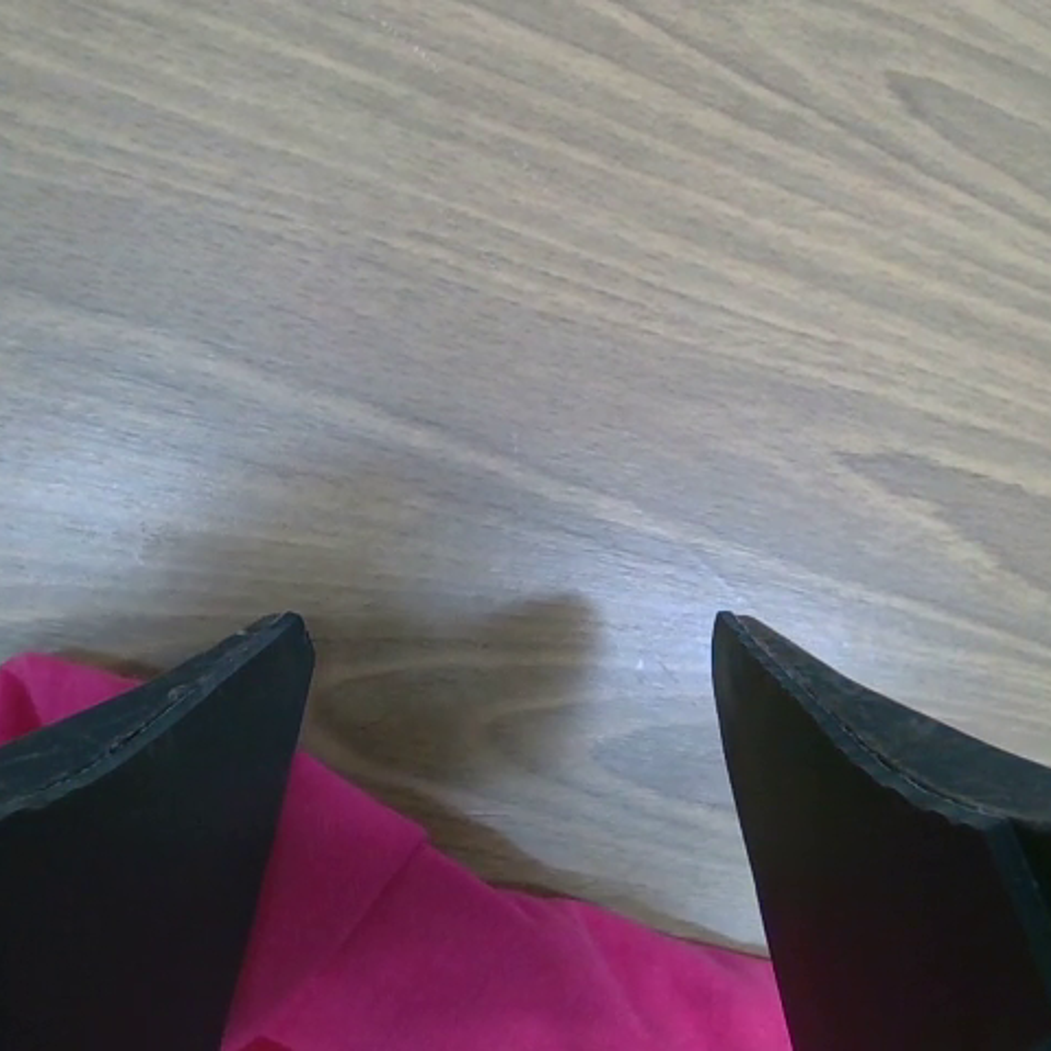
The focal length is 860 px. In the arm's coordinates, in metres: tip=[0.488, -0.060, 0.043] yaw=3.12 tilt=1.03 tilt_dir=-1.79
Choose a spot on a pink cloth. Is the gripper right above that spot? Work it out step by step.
Pink cloth: at (384, 946)
Spot straight below the gripper: (479, 631)
Offset right in the image ≈ -0.020 m
Offset up in the image ≈ -0.054 m
Image right, in the arm's axes = (cos(yaw), sin(yaw)) = (cos(3.12), sin(3.12)) = (-1.000, 0.022)
Image up, in the arm's axes = (-sin(yaw), cos(yaw)) = (-0.022, -1.000)
Move = offset right · image right + offset up · image up = -0.020 · (-1.000, 0.022) + (-0.054) · (-0.022, -1.000) = (0.021, 0.054) m
New position = tip + move = (0.488, -0.060) + (0.021, 0.054) = (0.509, -0.006) m
Distance to move = √(0.021² + 0.054²) = 0.058 m
Lined up (within 0.02 m)? 0.058 ≥ 0.02, so no
